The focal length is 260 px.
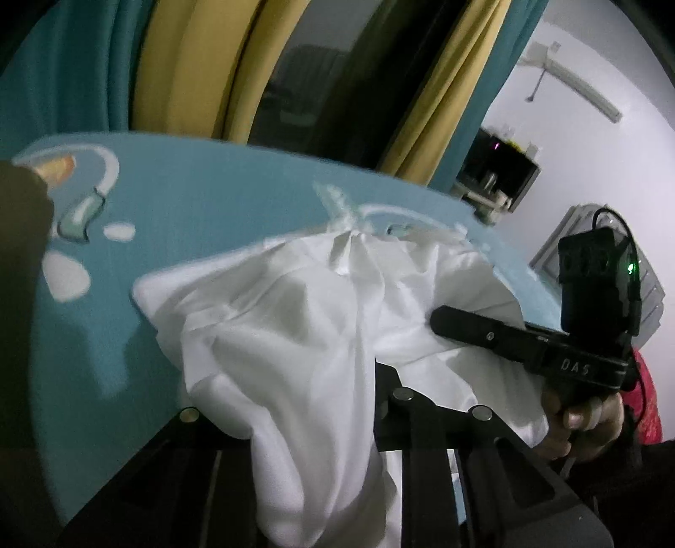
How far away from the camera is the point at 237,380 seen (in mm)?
75

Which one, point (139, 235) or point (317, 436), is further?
point (139, 235)

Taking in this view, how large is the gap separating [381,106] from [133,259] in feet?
3.68

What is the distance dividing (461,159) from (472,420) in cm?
128.8

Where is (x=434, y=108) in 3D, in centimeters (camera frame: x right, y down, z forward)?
(37.4, -62.8, 77.4)

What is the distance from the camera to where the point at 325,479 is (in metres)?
0.06

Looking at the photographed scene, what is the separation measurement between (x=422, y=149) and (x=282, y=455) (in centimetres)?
102.5

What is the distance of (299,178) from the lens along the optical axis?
0.38 metres

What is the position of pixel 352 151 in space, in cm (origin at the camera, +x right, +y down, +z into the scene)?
(8.3, -57.6, 110.3)

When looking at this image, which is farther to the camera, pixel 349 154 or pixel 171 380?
pixel 349 154

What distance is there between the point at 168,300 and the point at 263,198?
18.9 centimetres

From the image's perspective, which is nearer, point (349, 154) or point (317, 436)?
point (317, 436)

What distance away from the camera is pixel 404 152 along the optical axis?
902 mm

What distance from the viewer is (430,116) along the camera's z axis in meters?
0.80

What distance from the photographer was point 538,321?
365mm

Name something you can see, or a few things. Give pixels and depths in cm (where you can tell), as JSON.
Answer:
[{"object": "large white garment", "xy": [295, 321]}, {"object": "dark shelf", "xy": [498, 169], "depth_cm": 145.6}, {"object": "teal bedspread", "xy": [190, 190], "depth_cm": 25.0}]

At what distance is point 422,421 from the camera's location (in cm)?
6.7

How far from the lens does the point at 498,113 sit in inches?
57.40
